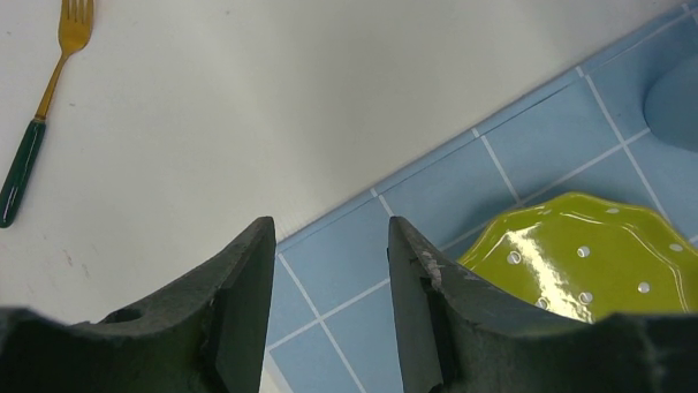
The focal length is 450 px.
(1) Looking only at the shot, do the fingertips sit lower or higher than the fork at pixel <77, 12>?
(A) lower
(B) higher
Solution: A
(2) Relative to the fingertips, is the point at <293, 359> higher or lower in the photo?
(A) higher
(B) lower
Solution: B
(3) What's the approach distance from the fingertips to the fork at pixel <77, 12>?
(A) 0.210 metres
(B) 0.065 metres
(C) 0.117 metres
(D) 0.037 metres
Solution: A
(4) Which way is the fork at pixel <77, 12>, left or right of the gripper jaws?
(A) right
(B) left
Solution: B
